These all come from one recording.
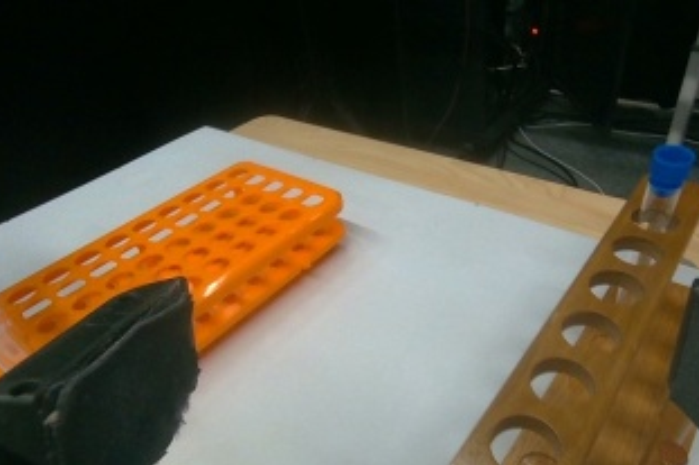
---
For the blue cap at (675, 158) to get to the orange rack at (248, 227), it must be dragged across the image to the left.
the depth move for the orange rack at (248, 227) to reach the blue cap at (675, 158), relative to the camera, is closer
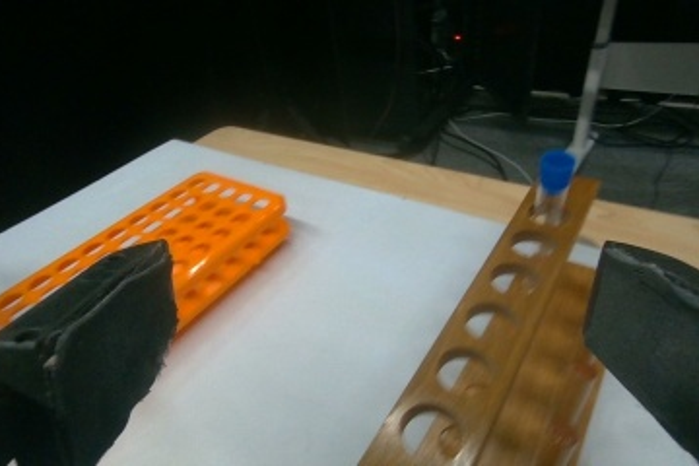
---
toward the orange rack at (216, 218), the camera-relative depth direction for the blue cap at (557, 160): farther
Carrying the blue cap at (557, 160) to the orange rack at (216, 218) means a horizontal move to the left in the frame.
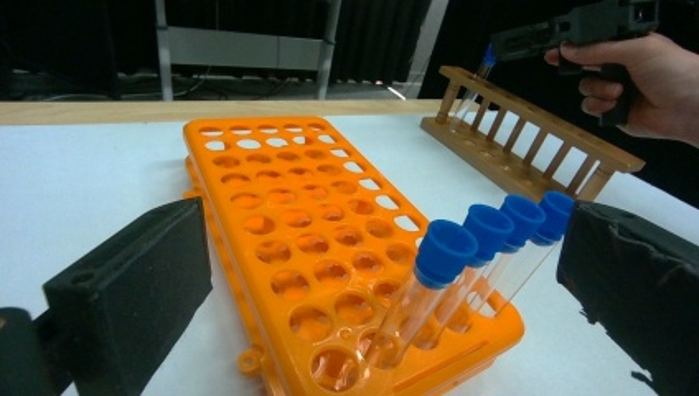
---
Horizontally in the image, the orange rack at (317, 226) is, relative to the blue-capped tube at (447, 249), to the left.
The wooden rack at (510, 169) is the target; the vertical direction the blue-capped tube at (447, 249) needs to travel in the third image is up.
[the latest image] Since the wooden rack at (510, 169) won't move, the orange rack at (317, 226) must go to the right in the image to meet it.
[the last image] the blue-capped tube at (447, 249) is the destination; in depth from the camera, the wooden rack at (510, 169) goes closer
